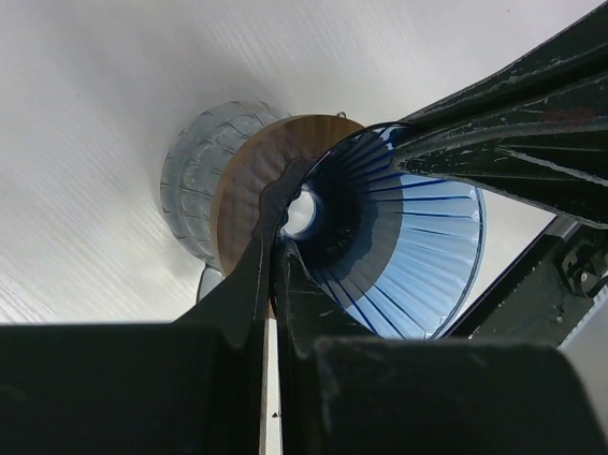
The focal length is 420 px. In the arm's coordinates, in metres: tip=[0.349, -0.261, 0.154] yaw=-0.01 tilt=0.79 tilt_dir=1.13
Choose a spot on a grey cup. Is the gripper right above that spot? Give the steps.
Grey cup: pixel (194, 165)
Going straight down, the gripper lands at: (192, 196)
Error right in the picture ≈ -0.002 m
Error up in the picture ≈ 0.021 m
Picture right, in the arm's axes = (cos(yaw), sin(yaw)) = (cos(-0.01), sin(-0.01)) = (1.000, -0.010)
Picture up, in the arm's axes = (-sin(yaw), cos(yaw)) = (0.010, 1.000)
Move = error right × picture right + error up × picture up = -0.002 × (1.000, -0.010) + 0.021 × (0.010, 1.000) = (-0.002, 0.021) m
New position = tip + move = (0.349, -0.261) + (-0.002, 0.021) = (0.347, -0.240) m
Length of the move = √((-0.002)² + 0.021²) = 0.021 m
Lined up (within 0.02 m)? 0.021 ≥ 0.02, so no
